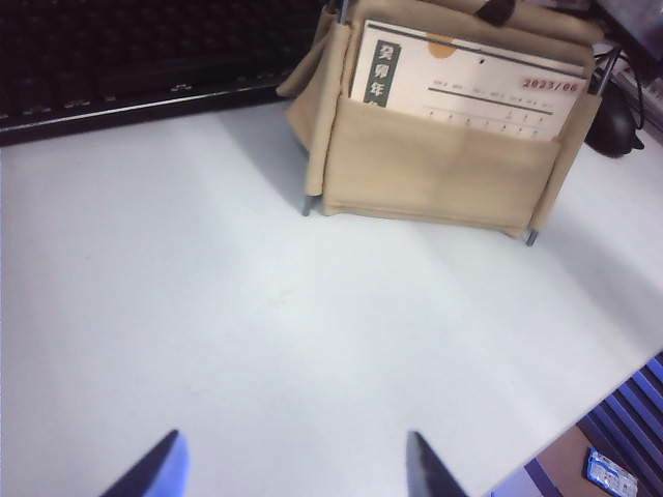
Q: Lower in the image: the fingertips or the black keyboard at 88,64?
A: The fingertips
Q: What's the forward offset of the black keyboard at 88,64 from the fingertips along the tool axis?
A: Roughly 26.8 centimetres
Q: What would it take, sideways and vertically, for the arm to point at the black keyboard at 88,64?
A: Left: 16.1 centimetres / up: 3.5 centimetres
